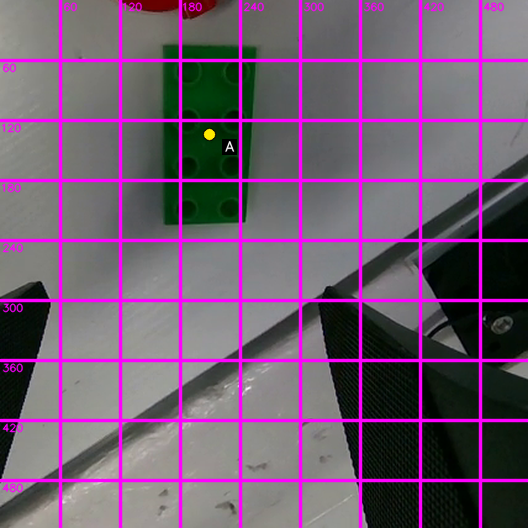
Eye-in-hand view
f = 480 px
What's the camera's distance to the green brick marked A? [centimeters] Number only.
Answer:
16.8
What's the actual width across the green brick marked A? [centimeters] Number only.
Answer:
3.1
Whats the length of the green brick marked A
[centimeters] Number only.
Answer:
6.3
